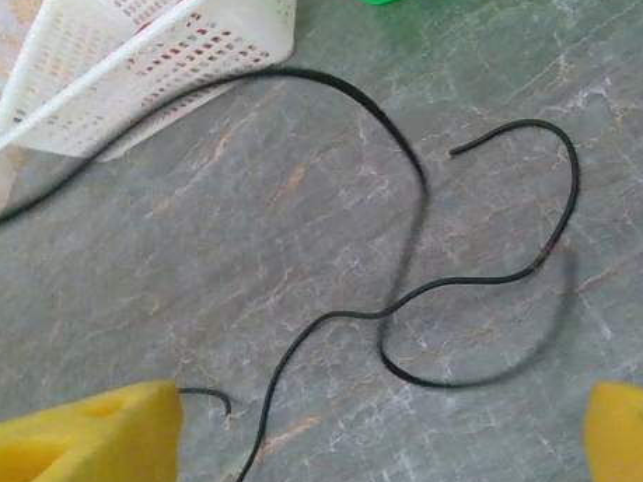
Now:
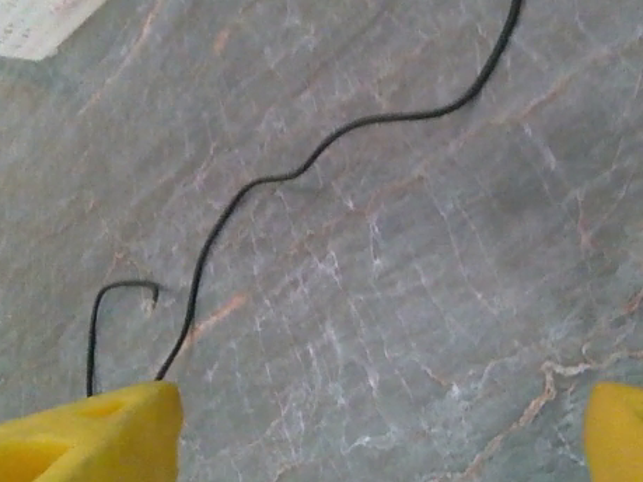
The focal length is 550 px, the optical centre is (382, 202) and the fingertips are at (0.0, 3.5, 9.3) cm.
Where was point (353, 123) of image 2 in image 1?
[426, 273]
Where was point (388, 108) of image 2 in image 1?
[460, 264]
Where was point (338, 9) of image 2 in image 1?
[411, 167]
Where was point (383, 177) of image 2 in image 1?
[455, 324]
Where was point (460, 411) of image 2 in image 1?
out of view
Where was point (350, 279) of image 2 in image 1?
[424, 413]
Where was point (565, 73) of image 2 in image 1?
[617, 259]
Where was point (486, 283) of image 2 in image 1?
[551, 432]
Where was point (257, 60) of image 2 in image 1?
[332, 200]
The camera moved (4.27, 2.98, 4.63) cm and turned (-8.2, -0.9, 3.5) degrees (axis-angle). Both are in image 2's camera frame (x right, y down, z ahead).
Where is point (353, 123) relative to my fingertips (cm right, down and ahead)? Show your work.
Match in image 1: (426, 273)
Lens distortion: small
Corrected for the turn = (426, 273) rotated by (8.2, 0.9, -3.5) degrees = (436, 191)
Disparity in x = 436 - 353 = 83 px
Pixels from centre = 436 - 382 = 54 px
Depth = (focal length · move right - pixels from centre · move ahead) / disparity = (550 · 4.27 - 54 · 4.63) / 83 = (2348.5 - 250.02) / 83 = 2098.48 / 83 = 25.3 cm
Right of the camera = (x - centre x) · depth / focal length = (353 - 382) · 25.3 / 550 = -1.3 cm
Down from the camera = (y - centre y) · depth / focal length = (123 - 202) · 25.3 / 550 = -3.6 cm
From the fingertips = (right, down, depth) - fingertips = (-1.3, -3.6, 25.3) - (0.0, 3.5, 9.3) = (-1.3, -7.1, 16.0) cm
Between the fingers? no
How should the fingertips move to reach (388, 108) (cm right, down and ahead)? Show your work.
Match in image 1: (460, 264)
Lens distortion: small
Corrected for the turn = (460, 264) rotated by (8.2, 0.9, -3.5) degrees = (470, 180)
Disparity in x = 470 - 388 = 82 px
Pixels from centre = 470 - 382 = 88 px
Depth = (focal length · move right - pixels from centre · move ahead) / disparity = (550 · 4.27 - 88 · 4.63) / 82 = (2348.5 - 407.44) / 82 = 1941.06 / 82 = 23.7 cm
Right of the camera = (x - centre x) · depth / focal length = (388 - 382) · 23.7 / 550 = 0.3 cm
Down from the camera = (y - centre y) · depth / focal length = (108 - 202) · 23.7 / 550 = -4.1 cm
From the fingertips = (right, down, depth) - fingertips = (0.3, -4.1, 23.7) - (0.0, 3.5, 9.3) = (0.3, -7.6, 14.4) cm
Between the fingers? no
